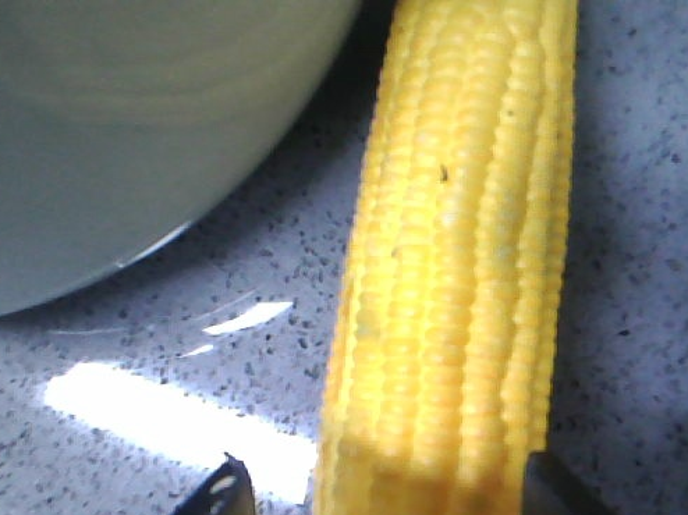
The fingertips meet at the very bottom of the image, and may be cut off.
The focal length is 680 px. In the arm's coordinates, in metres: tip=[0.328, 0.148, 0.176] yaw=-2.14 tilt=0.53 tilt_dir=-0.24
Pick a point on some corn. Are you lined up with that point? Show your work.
Corn: at (440, 365)
Where the gripper would land: (403, 495)
Gap right in the image ≈ 0.008 m
Gap up in the image ≈ 0.024 m
Image right, in the arm's axes = (cos(yaw), sin(yaw)) = (cos(-2.14), sin(-2.14)) = (-0.539, -0.842)
Image up, in the arm's axes = (-sin(yaw), cos(yaw)) = (0.842, -0.539)
Move = gap right × image right + gap up × image up = 0.008 × (-0.539, -0.842) + 0.024 × (0.842, -0.539) = (0.016, -0.020) m
New position = tip + move = (0.328, 0.148) + (0.016, -0.020) = (0.344, 0.128) m
Distance to move = √(0.016² + (-0.020)²) = 0.026 m
Lined up (within 0.02 m)? 0.026 ≥ 0.02, so no
